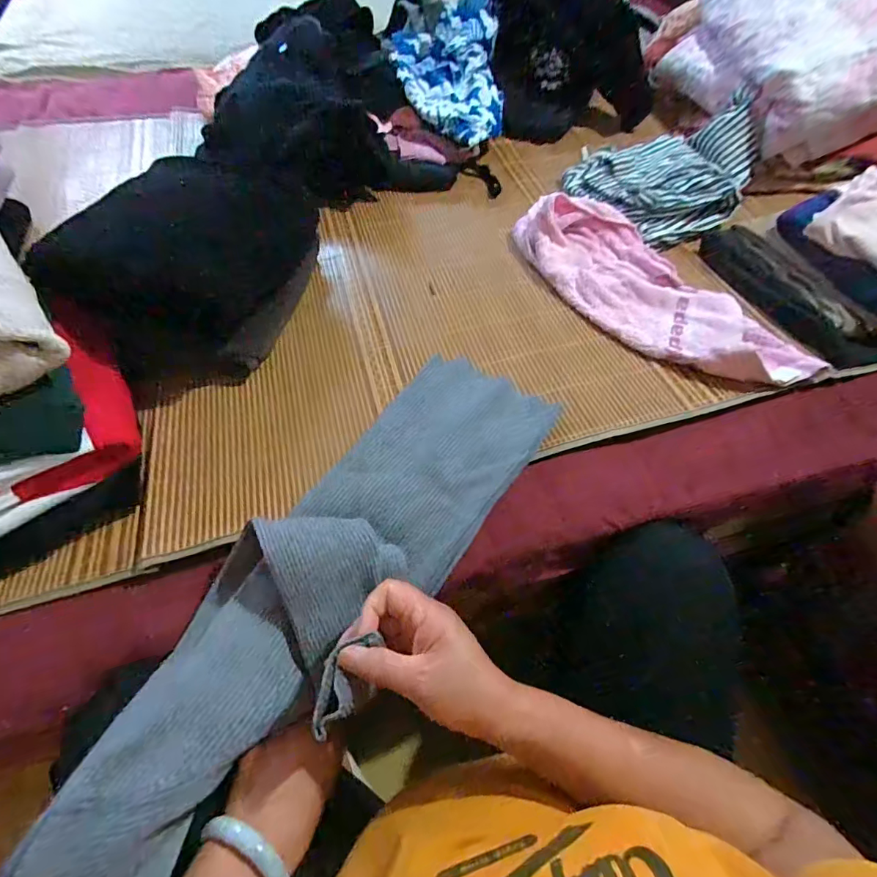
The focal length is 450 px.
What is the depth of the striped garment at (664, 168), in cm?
75.9
